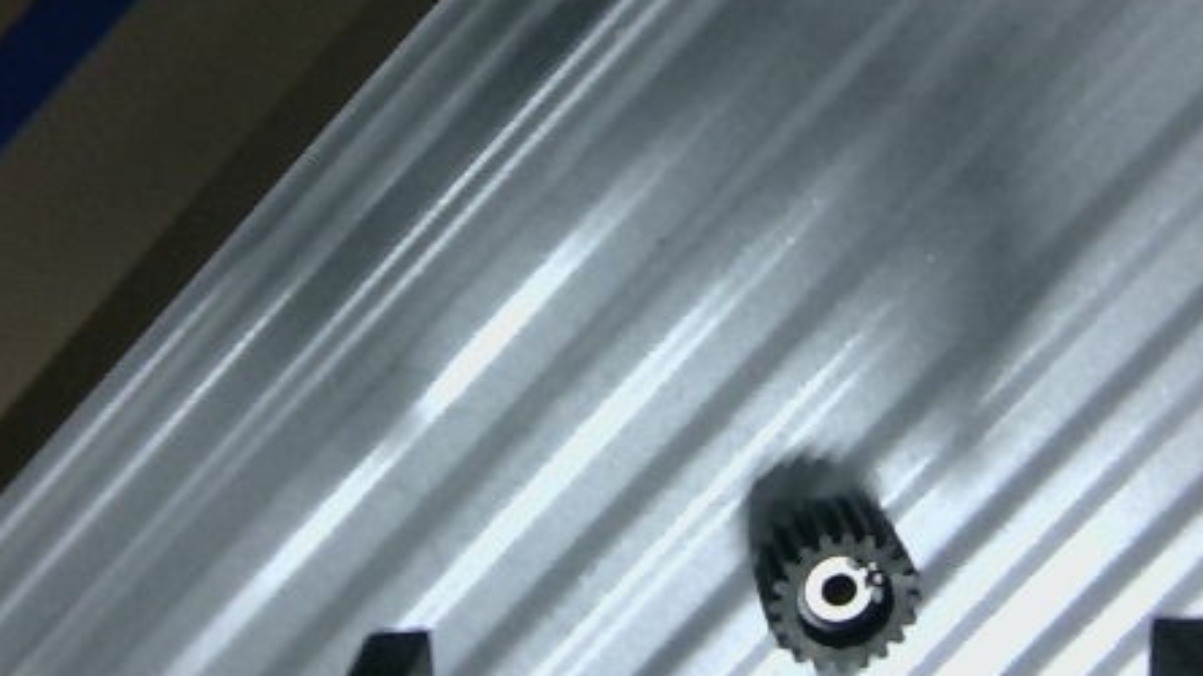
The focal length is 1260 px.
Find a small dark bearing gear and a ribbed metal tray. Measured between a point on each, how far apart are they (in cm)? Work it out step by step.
Small dark bearing gear: at (839, 588), depth: about 17.3 cm
Ribbed metal tray: at (1001, 93), depth: about 17.3 cm
Difference across the image: about 7.2 cm
Depth difference = 17.3 - 17.3 = 0.0 cm
Distance = sqrt(difference across the image^2 + depth difference^2) = sqrt(7.2^2 + 0.0^2) = 7.2 cm
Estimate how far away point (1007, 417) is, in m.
0.179
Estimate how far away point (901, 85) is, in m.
0.172
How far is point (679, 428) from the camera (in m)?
0.177
